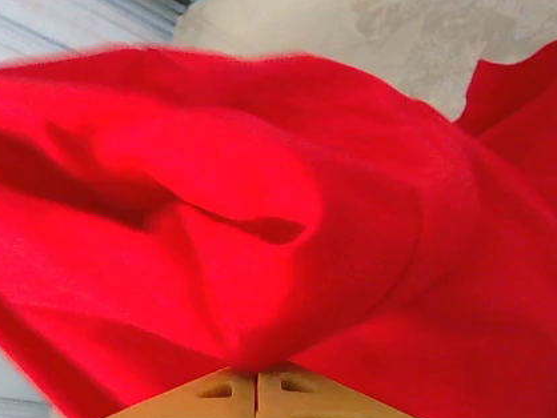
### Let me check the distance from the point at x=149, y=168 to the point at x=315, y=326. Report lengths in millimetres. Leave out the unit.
43

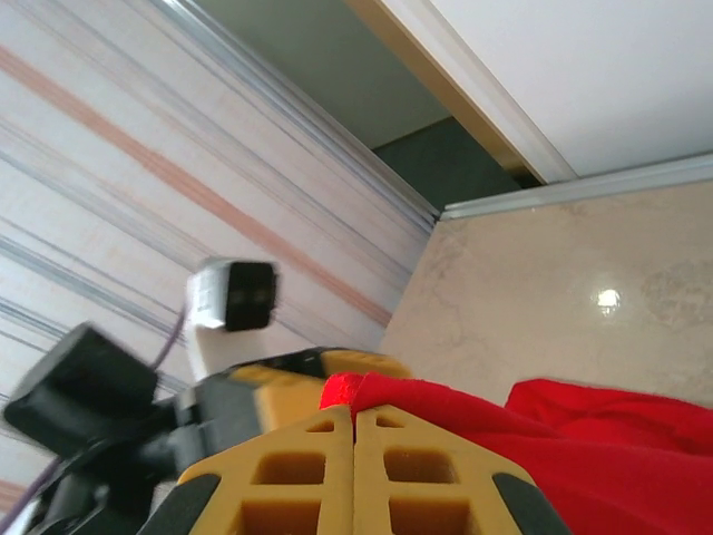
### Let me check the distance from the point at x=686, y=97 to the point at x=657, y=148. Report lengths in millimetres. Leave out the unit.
102

